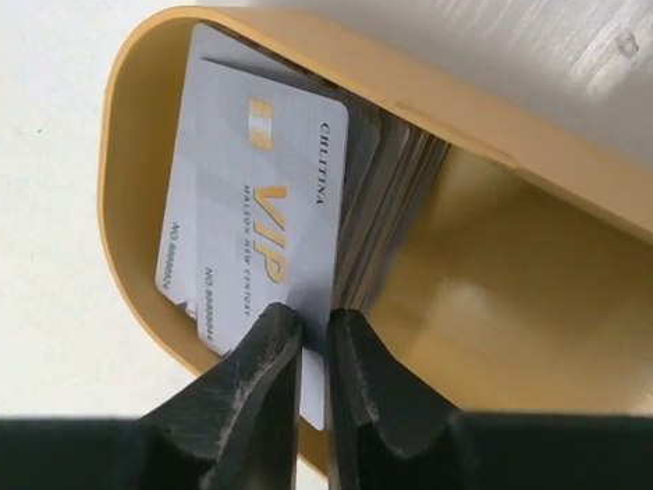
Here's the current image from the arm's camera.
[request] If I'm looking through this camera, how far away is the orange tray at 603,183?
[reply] 11.0 cm
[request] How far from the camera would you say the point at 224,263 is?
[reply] 16.0 cm
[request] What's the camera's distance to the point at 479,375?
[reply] 16.9 cm
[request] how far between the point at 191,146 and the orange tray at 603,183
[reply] 9.9 cm
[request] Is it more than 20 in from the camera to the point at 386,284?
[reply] no
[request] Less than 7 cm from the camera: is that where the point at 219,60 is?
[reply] no
